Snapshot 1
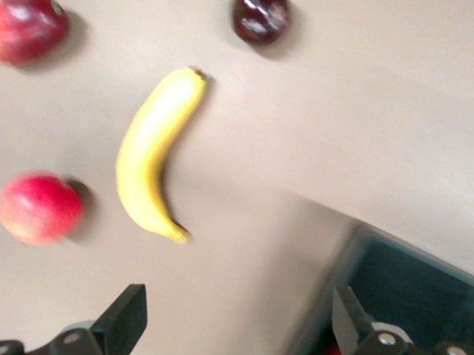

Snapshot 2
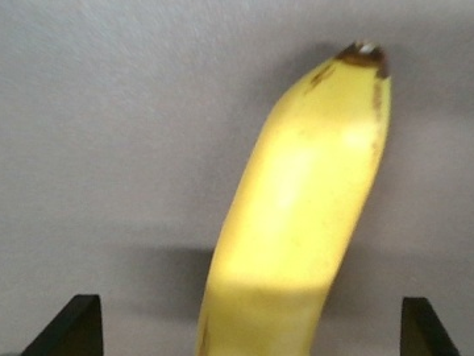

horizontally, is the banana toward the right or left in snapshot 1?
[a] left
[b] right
a

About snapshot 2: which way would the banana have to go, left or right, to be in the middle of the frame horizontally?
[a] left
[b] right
a

